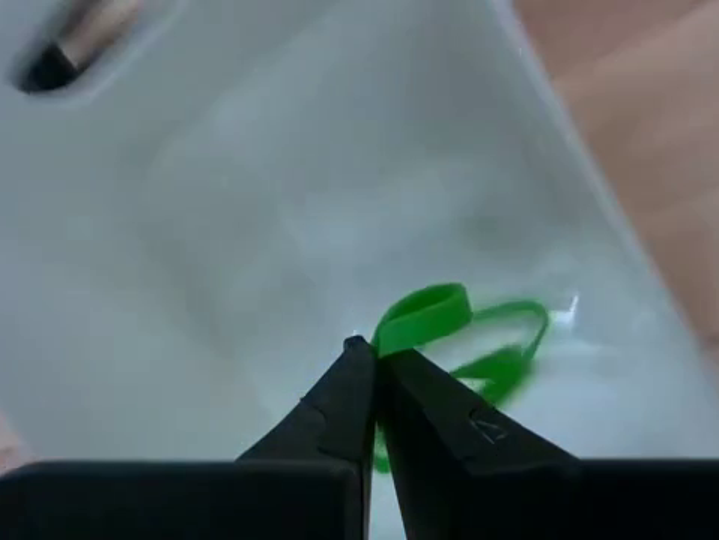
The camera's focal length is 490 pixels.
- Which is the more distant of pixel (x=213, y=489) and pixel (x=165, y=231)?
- pixel (x=165, y=231)
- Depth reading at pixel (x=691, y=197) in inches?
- ~5.3 inches
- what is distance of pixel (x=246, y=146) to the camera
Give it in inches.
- ~6.4 inches
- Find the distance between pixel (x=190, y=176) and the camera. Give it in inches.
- ~6.8 inches
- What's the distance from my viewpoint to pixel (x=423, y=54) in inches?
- ~5.7 inches
